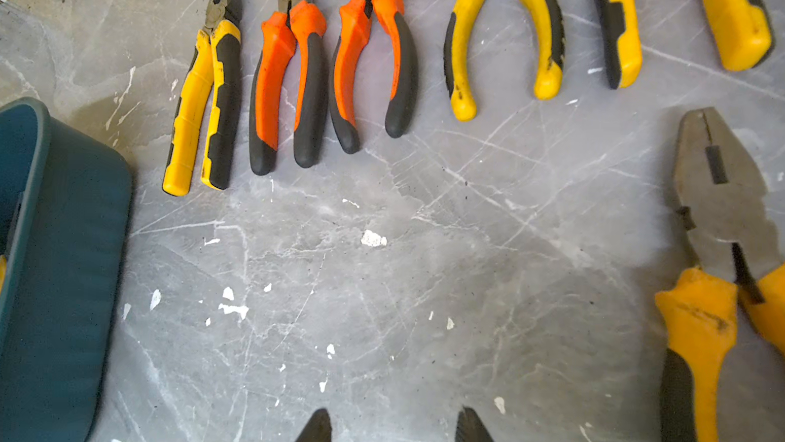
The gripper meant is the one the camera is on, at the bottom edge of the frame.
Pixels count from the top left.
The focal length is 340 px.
forward end effector travel left to the teal storage box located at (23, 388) (cm)	6.9
distance from fingertips to the yellow-and-black pliers located at (215, 67) (cm)	25.6
sideways move to the teal storage box (cm)	left by 20.2
